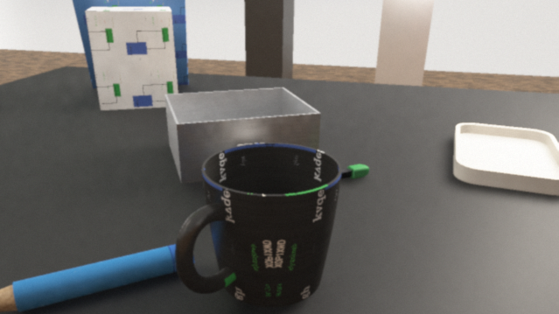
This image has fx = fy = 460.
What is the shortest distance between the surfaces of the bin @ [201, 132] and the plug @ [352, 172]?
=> 3.2 cm
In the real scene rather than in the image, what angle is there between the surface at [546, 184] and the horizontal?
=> 90°
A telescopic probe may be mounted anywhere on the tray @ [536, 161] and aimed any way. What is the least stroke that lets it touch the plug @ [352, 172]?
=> 9.1 cm
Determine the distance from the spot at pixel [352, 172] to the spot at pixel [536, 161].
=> 21.6 cm
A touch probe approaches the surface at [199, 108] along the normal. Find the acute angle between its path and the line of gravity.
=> 90°
